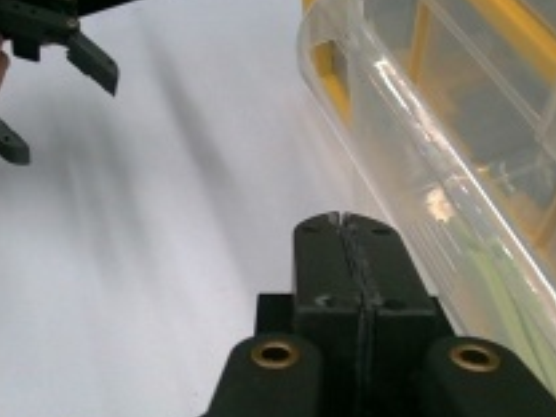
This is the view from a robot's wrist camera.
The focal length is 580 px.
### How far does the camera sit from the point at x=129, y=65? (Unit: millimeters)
551mm

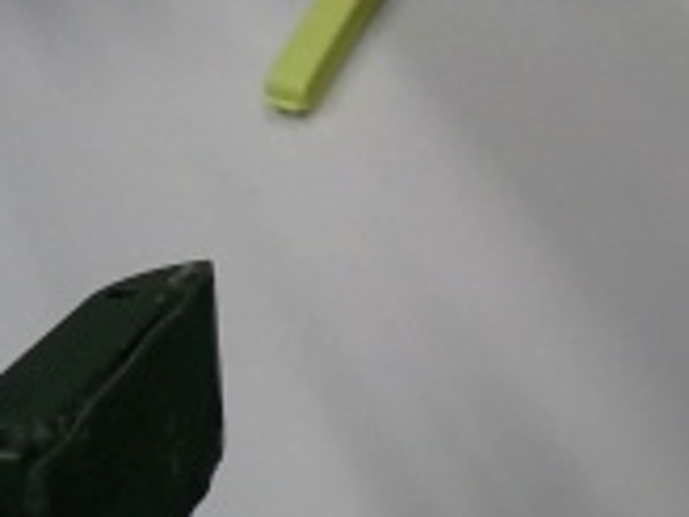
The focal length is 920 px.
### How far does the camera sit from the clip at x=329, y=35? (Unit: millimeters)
261mm

